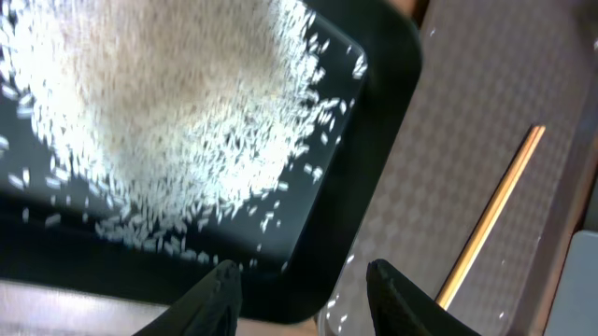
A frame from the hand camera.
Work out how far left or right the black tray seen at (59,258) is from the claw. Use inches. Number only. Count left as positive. +4.3
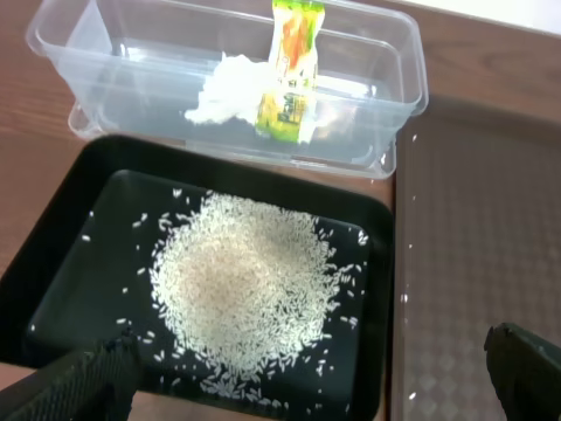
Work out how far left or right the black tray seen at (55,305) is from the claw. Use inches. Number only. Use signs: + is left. +7.8
